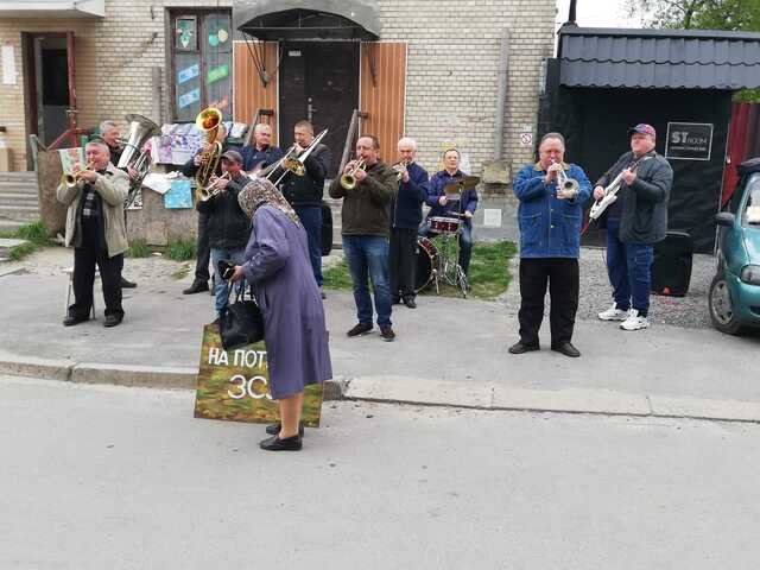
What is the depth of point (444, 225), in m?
9.531
